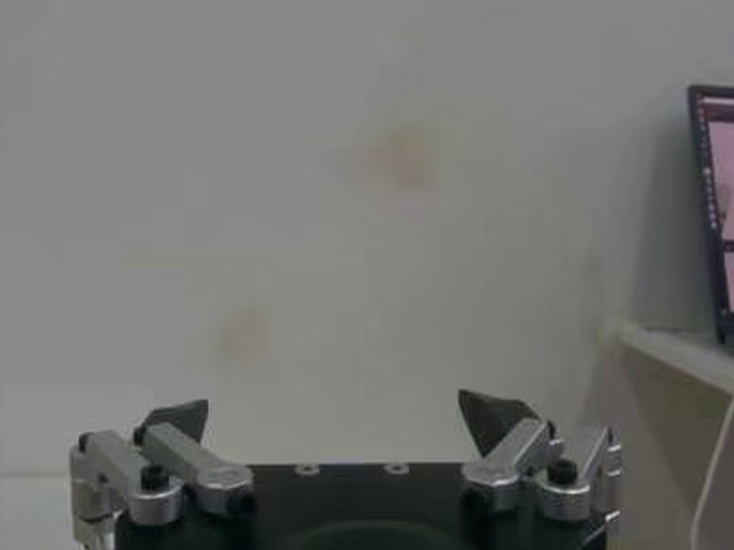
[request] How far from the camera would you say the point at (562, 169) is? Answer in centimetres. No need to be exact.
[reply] ~64 centimetres
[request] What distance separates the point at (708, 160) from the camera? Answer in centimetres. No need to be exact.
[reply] ~63 centimetres
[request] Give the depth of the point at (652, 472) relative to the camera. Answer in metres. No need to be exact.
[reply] ~0.73 metres
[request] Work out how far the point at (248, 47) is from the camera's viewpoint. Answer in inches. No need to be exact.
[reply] ~22 inches
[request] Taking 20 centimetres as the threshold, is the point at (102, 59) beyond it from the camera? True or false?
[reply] true
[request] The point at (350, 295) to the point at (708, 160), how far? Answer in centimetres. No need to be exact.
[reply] ~37 centimetres
